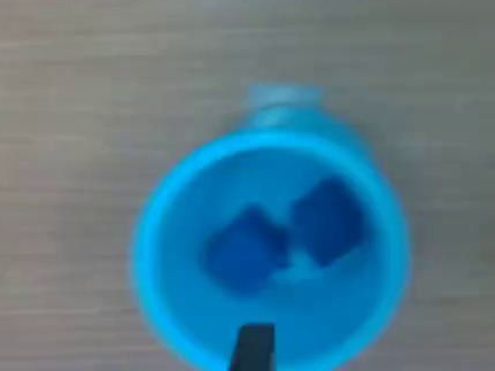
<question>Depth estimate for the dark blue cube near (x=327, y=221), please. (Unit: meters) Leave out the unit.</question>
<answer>0.304</answer>
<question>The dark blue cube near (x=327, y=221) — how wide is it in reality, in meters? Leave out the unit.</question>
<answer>0.031</answer>
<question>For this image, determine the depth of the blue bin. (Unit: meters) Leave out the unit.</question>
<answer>0.291</answer>
